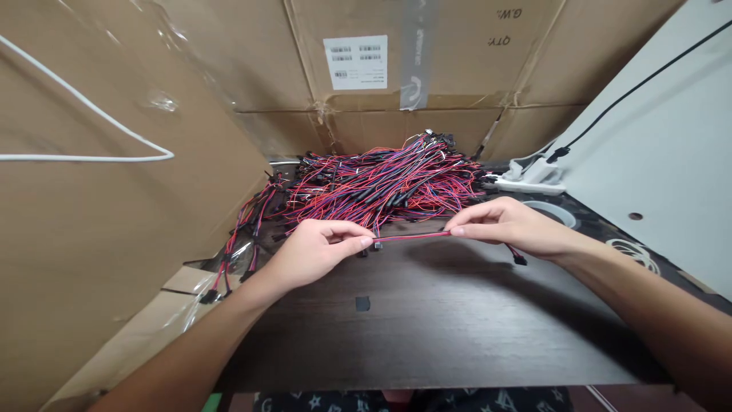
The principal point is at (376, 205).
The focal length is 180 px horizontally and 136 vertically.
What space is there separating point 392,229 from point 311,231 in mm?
173

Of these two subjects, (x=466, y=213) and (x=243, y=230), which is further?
(x=243, y=230)

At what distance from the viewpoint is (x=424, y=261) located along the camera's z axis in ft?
0.880

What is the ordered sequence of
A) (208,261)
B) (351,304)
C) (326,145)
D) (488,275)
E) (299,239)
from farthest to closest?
(326,145) > (208,261) > (488,275) > (351,304) > (299,239)

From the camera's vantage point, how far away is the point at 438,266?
0.261 meters

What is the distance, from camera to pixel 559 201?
330mm

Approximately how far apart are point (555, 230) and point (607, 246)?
1.65 inches

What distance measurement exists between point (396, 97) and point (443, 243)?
36.0 cm

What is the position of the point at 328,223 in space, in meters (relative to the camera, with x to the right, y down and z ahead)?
(-0.049, 0.025, 0.184)

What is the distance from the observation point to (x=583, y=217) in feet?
0.994

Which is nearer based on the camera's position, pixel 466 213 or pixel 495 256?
pixel 466 213

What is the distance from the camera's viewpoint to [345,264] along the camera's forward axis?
0.270 metres

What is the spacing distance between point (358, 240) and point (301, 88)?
0.397 m

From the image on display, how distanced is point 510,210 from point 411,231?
0.160 metres

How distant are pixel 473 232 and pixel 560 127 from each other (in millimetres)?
440

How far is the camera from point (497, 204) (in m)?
0.193

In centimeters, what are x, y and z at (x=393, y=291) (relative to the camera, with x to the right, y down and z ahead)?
(2.3, 15.0, 23.4)

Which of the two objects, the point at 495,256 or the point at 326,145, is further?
the point at 326,145

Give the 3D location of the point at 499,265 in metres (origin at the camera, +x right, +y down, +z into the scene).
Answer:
(0.176, 0.114, 0.258)

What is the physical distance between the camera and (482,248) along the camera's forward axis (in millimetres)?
280

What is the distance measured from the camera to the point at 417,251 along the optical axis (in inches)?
11.15

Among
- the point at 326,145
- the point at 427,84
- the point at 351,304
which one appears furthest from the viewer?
the point at 326,145

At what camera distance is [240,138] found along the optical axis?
364 mm
